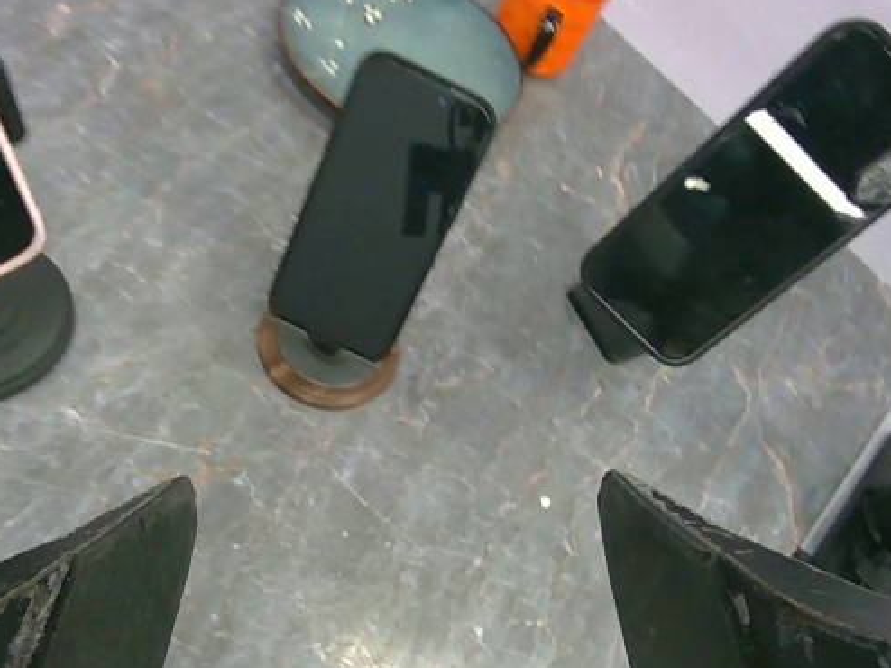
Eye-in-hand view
The correct sideways move for the gripper to line up with the stand at pixel (323,378) is to the left.
Toward the black phone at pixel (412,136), the stand at pixel (323,378) must move in the image in this vertical direction: up.
